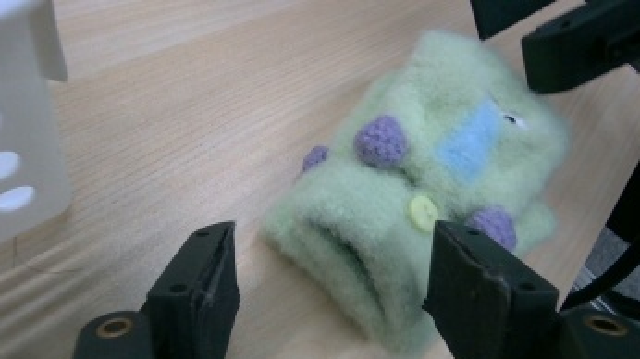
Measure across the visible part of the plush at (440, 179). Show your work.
Physical span ≈ 10.1 cm
Endpoints: (329, 291), (529, 91)
Span in pixels = √((529 - 329)² + (291 - 91)²) = 283 px
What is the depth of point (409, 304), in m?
0.10
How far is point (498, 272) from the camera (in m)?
0.07
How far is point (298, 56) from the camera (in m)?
0.19
